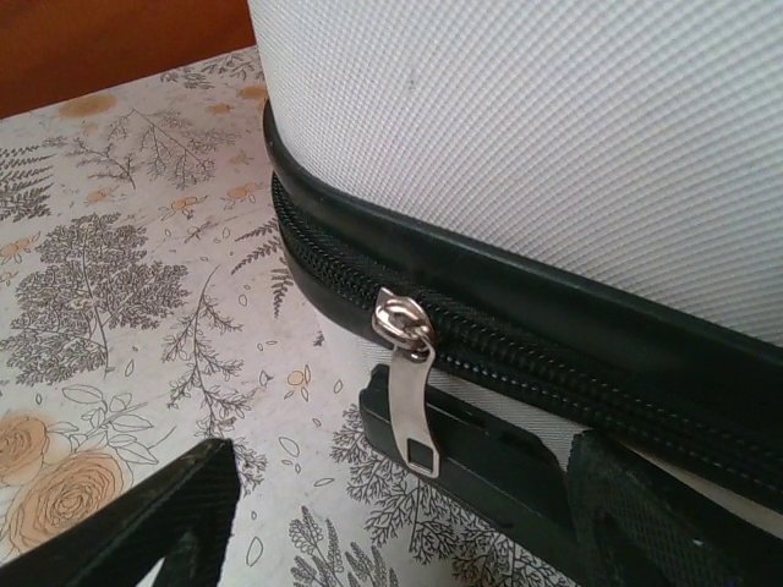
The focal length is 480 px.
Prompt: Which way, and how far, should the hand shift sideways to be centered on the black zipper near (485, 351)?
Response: 15mm right

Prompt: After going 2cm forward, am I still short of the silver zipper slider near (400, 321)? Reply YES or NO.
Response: NO

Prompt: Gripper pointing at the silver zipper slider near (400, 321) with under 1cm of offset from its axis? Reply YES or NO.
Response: NO

